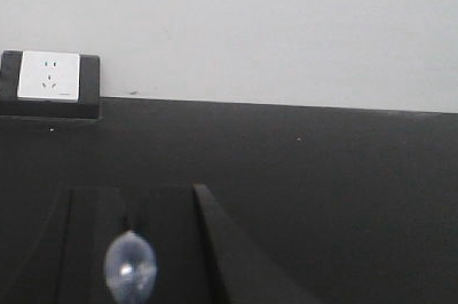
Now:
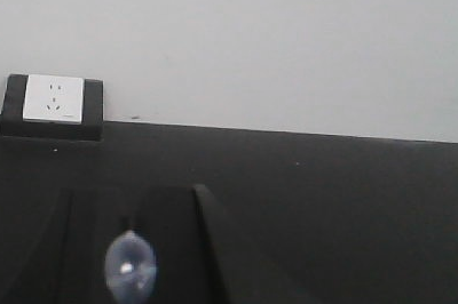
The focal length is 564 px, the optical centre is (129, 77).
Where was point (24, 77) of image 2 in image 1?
[18, 53]
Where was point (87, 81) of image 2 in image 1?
[84, 57]
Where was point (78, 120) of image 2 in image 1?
[75, 98]
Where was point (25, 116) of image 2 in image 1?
[20, 94]
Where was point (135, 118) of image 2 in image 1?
[134, 93]
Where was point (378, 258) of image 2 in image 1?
[381, 240]
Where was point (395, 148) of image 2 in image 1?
[398, 120]
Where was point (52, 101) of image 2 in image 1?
[47, 78]
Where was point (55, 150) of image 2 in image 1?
[52, 129]
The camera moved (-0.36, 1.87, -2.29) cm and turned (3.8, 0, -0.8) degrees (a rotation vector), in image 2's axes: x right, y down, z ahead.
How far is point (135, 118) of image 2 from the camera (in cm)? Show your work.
Match in image 1: (134, 93)
Lens distortion: small
Corrected for the turn = (134, 93) rotated by (-3.8, 0, 0.8) degrees = (134, 131)
Shift in y = 131 - 118 = 13 px
Pixels from centre = 131 - 77 = 54 px
Depth = (focal length * move down - pixels from centre * move ahead) / shift = (564 * 1.87 - 54 * (-2.29)) / 13 = (1054.68 - (-123.66)) / 13 = 1178.34 / 13 = 90.6 cm
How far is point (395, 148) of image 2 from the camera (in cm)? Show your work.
Match in image 1: (398, 120)
Lens distortion: small
Corrected for the turn = (398, 120) rotated by (-3.8, 0, 0.8) degrees = (399, 162)
Shift in y = 162 - 148 = 14 px
Pixels from centre = 162 - 77 = 85 px
Depth = (focal length * move down - pixels from centre * move ahead) / shift = (564 * 1.87 - 85 * (-2.29)) / 14 = (1054.68 - (-194.65)) / 14 = 1249.33 / 14 = 89.2 cm
